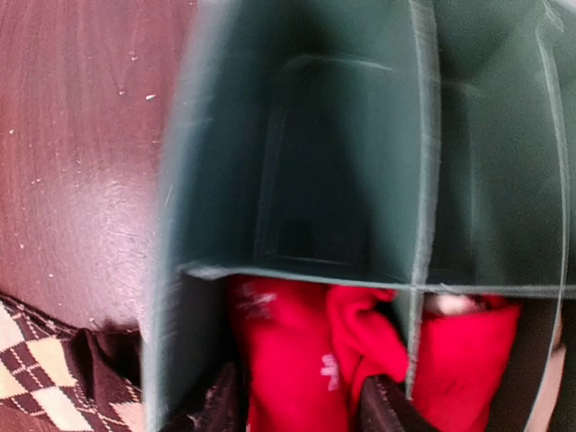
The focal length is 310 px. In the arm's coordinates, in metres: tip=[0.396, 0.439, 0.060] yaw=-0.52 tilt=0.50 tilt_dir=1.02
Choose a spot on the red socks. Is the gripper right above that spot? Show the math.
Red socks: at (288, 360)
Going straight down, the gripper lands at: (297, 378)
Gap right in the image ~ -0.002 m
Gap up in the image ~ 0.012 m
Image right, in the arm's axes = (cos(yaw), sin(yaw)) = (cos(-0.52), sin(-0.52)) = (0.868, -0.497)
Image up, in the arm's axes = (-sin(yaw), cos(yaw)) = (0.497, 0.868)
Move = gap right * image right + gap up * image up = -0.002 * (0.868, -0.497) + 0.012 * (0.497, 0.868) = (0.004, 0.011) m
Goal = tip + move = (0.396, 0.439) + (0.004, 0.011) = (0.400, 0.450) m
Length of the move = sqrt(0.004**2 + 0.011**2) = 0.012 m
Lined up (within 0.02 m)? 0.012 < 0.02, so yes
